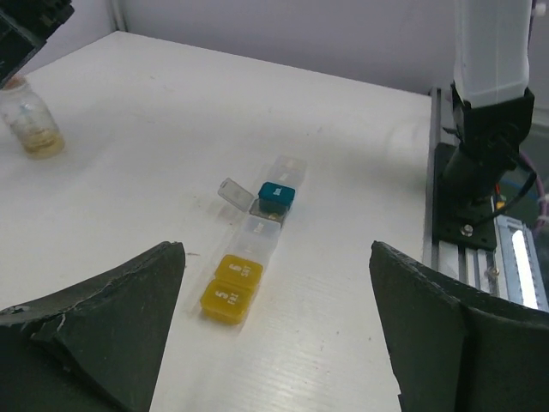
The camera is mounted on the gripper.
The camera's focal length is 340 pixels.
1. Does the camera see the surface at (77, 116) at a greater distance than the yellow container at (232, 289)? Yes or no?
yes
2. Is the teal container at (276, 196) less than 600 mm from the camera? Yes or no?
yes
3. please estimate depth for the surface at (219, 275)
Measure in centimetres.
Maybe 31.2 cm.
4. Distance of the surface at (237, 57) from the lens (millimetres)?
Looks like 699 mm.
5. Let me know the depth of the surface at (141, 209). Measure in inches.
Close to 15.5 in.
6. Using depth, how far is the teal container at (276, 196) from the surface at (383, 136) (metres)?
The distance is about 0.243 m.
